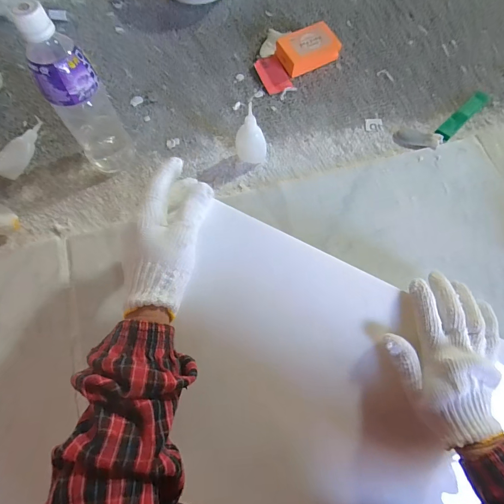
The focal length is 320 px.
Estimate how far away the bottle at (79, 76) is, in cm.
39.0
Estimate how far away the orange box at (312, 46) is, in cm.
53.9
